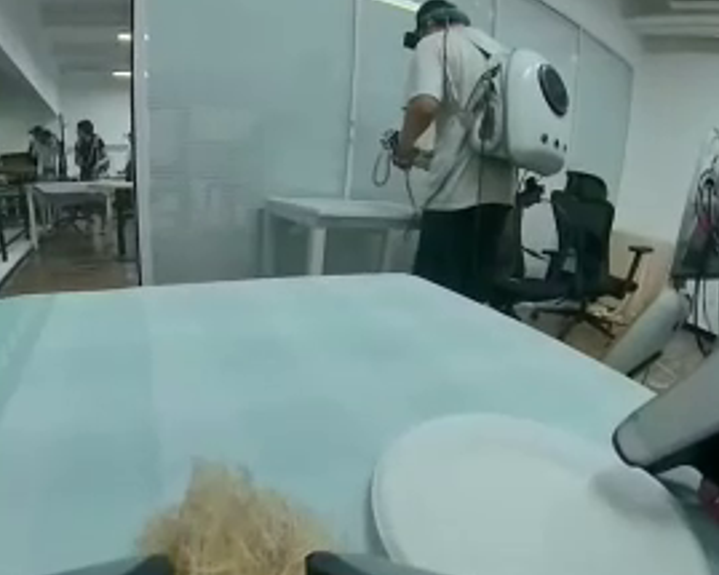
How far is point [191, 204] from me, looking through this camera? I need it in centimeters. 177 centimetres.
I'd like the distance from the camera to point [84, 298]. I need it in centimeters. 31 centimetres.
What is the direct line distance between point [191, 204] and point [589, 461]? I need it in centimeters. 186 centimetres.
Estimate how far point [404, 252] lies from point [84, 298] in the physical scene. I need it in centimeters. 221 centimetres.
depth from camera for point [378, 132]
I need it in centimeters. 222 centimetres.
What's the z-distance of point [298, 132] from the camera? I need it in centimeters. 197 centimetres.
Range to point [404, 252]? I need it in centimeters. 244 centimetres.
